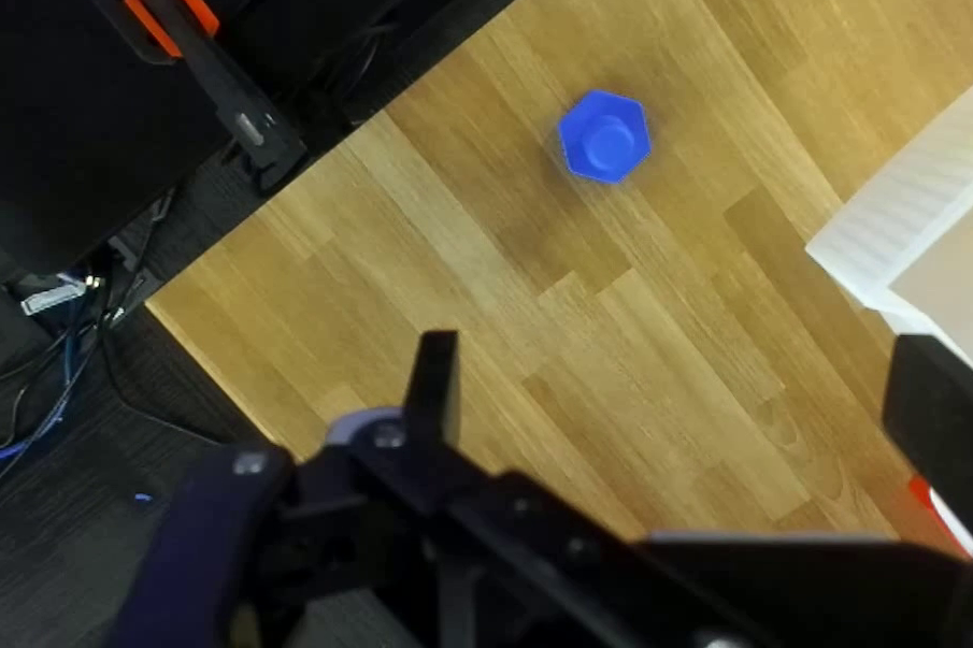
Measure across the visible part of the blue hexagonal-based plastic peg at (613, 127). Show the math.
Physical size ≈ 4.9 cm
Edges: (571, 171), (638, 103)
Size in the image = √((638 − 571)² + (171 − 103)²) = 95 px
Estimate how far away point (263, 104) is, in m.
0.381
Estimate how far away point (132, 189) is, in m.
0.431
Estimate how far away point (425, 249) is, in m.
0.447
